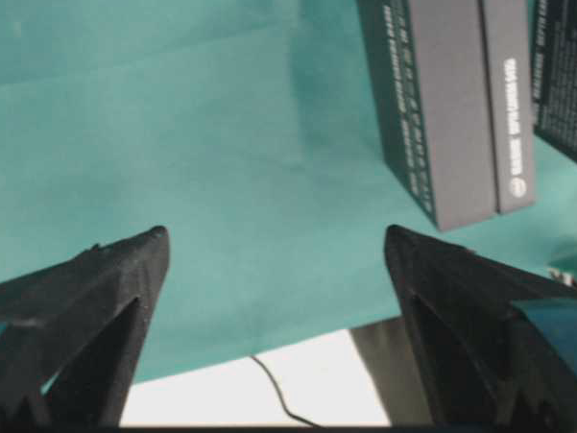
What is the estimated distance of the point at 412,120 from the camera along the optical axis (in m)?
0.31

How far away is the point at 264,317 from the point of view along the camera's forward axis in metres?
0.44

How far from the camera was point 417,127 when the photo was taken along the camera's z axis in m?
0.31

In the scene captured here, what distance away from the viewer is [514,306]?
0.10 m

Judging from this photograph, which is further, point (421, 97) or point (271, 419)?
point (271, 419)

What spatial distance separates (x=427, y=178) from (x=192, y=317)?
0.20 metres

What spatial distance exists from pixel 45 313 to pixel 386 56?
0.26 meters

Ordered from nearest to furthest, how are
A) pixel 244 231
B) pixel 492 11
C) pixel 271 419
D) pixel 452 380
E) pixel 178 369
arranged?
pixel 452 380 < pixel 492 11 < pixel 244 231 < pixel 178 369 < pixel 271 419

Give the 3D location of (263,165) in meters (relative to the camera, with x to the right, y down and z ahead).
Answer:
(-0.016, -0.032, 0.382)

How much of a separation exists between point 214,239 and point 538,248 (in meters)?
0.24

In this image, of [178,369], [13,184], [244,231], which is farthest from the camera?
[178,369]

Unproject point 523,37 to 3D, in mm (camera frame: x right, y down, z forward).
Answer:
(107, -81, 280)

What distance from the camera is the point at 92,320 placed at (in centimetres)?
11.2

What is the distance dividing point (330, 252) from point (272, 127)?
103 mm

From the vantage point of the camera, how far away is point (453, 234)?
0.44 m

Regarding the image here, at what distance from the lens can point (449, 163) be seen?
30.5cm

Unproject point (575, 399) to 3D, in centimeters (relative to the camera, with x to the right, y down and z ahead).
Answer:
(3.6, 2.3, 7.7)

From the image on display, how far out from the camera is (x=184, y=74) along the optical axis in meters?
0.34

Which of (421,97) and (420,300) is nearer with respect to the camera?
(420,300)

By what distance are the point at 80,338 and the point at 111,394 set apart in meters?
0.03

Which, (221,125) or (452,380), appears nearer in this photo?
(452,380)

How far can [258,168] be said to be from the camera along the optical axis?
383 mm
